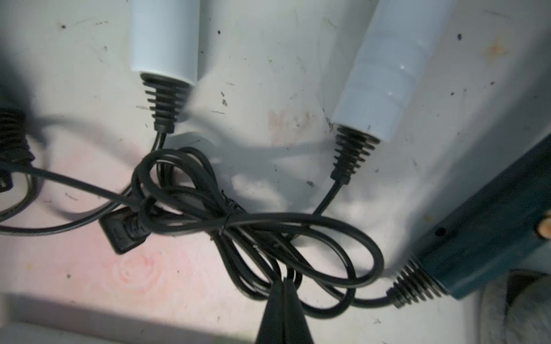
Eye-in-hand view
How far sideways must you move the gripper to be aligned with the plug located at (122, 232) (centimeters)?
My estimate is 10.0 cm left.
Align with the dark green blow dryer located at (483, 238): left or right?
I'm going with right.
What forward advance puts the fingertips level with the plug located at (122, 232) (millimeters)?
32 mm.
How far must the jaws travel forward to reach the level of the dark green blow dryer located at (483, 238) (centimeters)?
That'd be 1.6 cm.
